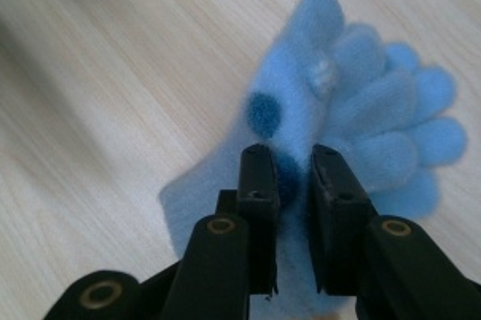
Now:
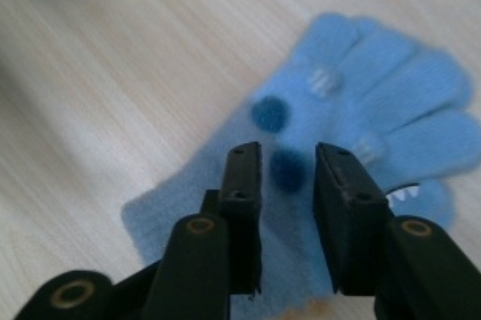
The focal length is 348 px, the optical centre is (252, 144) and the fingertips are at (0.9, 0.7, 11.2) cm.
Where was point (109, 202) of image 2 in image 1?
[128, 185]
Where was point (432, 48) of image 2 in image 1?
[421, 53]
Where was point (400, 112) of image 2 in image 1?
[390, 108]
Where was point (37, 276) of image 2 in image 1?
[62, 251]
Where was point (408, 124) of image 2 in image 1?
[397, 120]
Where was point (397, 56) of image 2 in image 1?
[389, 59]
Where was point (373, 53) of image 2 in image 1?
[367, 55]
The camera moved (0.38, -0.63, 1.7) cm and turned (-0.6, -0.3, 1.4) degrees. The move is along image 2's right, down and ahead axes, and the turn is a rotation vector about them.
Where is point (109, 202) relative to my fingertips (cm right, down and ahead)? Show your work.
Same point in image 1: (128, 185)
Lens distortion: small
With the camera's turn undone = (128, 185) rotated by (0.6, 0.3, -1.4) degrees = (131, 184)
Disparity in x = 131 - 109 = 22 px
Pixels from centre = 131 - 252 = -121 px
Depth = (focal length × move right - pixels from centre × move ahead) / disparity = (348 × 0.38 - (-121) × 1.7) / 22 = (132.24 - (-205.7)) / 22 = 337.94 / 22 = 15.4 cm
Right of the camera = (x - centre x) × depth / focal length = (109 - 252) × 15.4 / 348 = -6.3 cm
Down from the camera = (y - centre y) × depth / focal length = (202 - 144) × 15.4 / 348 = 2.6 cm
Offset = (right, down, depth) - fingertips = (-6.3, 2.6, 15.4) - (0.9, 0.7, 11.2) = (-7.2, 1.9, 4.2) cm
Between the fingers? no
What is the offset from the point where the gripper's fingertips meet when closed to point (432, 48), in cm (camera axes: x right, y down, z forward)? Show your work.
Same point in image 1: (421, 53)
Lens distortion: small
With the camera's turn undone = (421, 53) rotated by (0.6, 0.3, -1.4) degrees = (421, 45)
Disparity in x = 421 - 432 = -11 px
Pixels from centre = 421 - 252 = 169 px
Depth = (focal length × move right - pixels from centre × move ahead) / disparity = (348 × 0.38 - 169 × 1.7) / (-11) = (132.24 - 287.3) / (-11) = -155.06 / (-11) = 14.1 cm
Right of the camera = (x - centre x) × depth / focal length = (432 - 252) × 14.1 / 348 = 7.3 cm
Down from the camera = (y - centre y) × depth / focal length = (48 - 144) × 14.1 / 348 = -3.9 cm
Offset = (right, down, depth) - fingertips = (7.3, -3.9, 14.1) - (0.9, 0.7, 11.2) = (6.4, -4.6, 2.9) cm
Between the fingers? no
